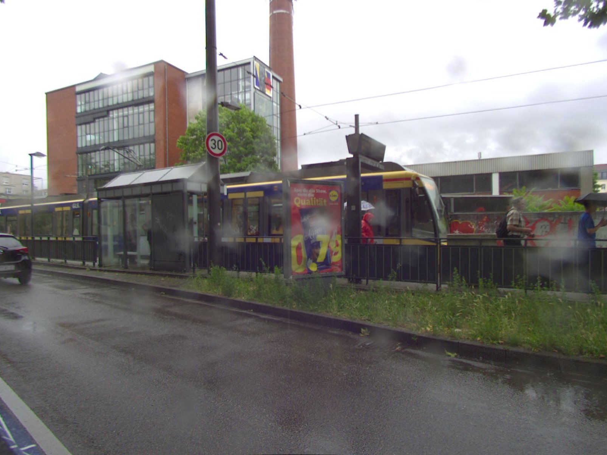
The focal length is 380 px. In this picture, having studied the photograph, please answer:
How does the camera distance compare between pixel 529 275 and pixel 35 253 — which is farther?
pixel 35 253

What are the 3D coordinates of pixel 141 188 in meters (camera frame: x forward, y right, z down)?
(11.32, -4.89, -1.14)

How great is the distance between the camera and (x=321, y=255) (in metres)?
7.46

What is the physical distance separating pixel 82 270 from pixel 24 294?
3694 millimetres

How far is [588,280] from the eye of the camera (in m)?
6.10

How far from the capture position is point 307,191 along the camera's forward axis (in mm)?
7267

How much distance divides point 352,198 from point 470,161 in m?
16.5

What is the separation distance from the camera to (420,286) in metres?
7.29

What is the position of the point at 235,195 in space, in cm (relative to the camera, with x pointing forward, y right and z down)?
(1292, -235, -106)

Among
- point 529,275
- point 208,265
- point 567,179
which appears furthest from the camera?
point 567,179

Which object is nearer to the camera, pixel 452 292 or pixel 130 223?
pixel 452 292

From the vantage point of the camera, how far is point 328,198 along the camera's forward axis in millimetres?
7496

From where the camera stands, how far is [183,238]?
10483 mm

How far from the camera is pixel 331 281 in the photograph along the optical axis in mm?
7533

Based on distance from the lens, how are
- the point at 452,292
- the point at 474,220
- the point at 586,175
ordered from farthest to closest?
the point at 586,175 > the point at 474,220 > the point at 452,292

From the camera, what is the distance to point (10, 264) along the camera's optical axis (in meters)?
9.37

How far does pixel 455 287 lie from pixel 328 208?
2780 mm

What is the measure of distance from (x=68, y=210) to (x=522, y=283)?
1957 centimetres

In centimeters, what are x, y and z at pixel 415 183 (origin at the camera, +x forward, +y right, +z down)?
(1013, 300, -113)

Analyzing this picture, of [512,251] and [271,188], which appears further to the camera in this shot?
[271,188]

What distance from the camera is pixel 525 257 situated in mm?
6543

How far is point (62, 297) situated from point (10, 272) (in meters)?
2.18

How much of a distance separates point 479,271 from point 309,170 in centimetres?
620
